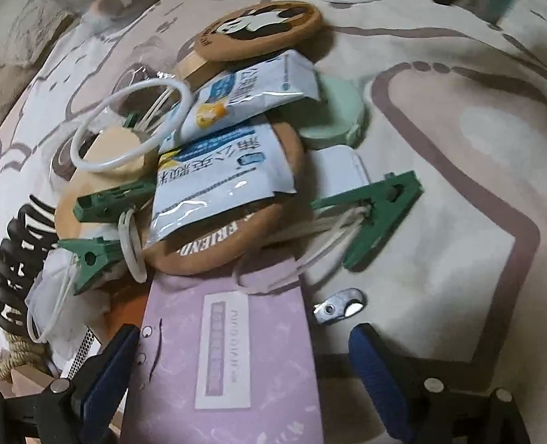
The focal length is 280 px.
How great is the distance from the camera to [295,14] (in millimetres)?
159

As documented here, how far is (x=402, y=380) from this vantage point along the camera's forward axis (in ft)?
0.220

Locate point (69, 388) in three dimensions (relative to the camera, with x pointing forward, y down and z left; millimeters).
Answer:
(54, 47, 58)

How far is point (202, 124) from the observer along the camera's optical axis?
133 mm

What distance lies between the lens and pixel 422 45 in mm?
149

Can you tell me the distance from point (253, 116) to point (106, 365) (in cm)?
12.3

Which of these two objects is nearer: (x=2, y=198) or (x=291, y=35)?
(x=291, y=35)

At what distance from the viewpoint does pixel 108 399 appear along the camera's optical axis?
0.210ft

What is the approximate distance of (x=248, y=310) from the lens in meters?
0.100

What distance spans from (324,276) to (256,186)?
1.81 inches

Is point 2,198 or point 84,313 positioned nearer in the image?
point 84,313

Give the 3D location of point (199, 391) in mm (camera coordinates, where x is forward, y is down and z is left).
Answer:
(77, 55, 23)

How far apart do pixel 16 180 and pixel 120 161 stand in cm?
28.8

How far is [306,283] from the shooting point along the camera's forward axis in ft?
0.377

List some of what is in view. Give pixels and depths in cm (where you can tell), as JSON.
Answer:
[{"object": "small metal clip", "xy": [339, 305], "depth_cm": 10.6}, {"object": "lilac card packet", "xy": [227, 376], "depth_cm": 8.1}, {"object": "panda coaster", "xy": [258, 29], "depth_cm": 16.0}, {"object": "white ring", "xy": [129, 125]}]

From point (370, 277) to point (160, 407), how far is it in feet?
0.306

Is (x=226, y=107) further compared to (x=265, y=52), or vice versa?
(x=265, y=52)

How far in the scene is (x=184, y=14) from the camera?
0.265 meters
